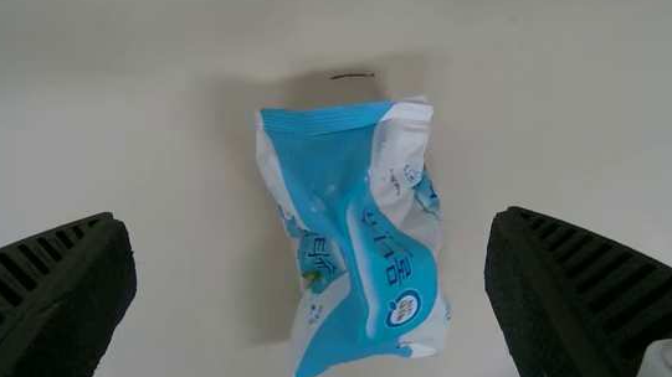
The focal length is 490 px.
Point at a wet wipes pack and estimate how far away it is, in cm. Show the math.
Position in the image: (342, 168)
Edges: (342, 106), (363, 356)
Size in the image = sqrt((363 - 342)**2 + (356 - 106)**2) = 251 px
Physical size ~ 11.2 cm
Distance from the camera = focal length * physical size / size in the image = 490 * 11.2 / 251 = 21.9 cm
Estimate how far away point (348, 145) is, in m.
0.207
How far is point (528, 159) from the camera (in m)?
0.284
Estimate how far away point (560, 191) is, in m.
0.291
